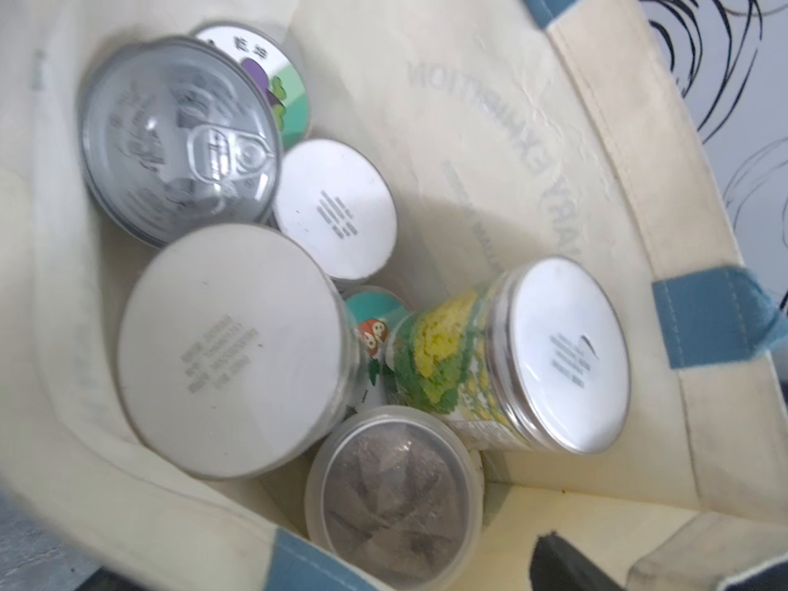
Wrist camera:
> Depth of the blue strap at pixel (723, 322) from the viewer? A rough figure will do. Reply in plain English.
17 cm.
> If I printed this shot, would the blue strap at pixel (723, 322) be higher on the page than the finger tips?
Yes.
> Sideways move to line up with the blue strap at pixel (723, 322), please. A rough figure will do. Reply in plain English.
Roughly 16 cm to the right.
